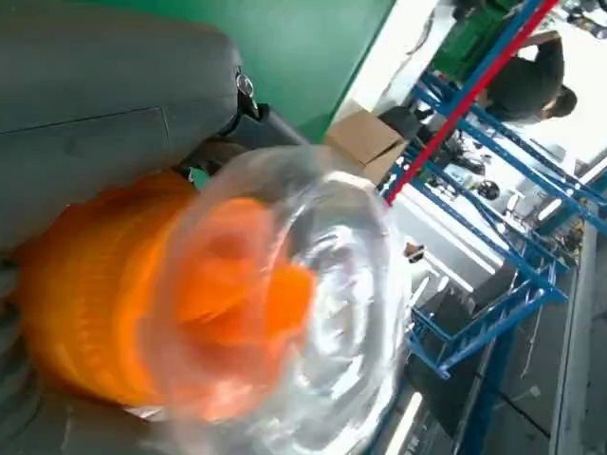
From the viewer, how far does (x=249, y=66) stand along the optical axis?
0.430 metres

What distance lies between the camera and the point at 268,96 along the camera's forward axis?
509mm

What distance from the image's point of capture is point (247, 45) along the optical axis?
1.323ft

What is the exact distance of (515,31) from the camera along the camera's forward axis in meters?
1.817
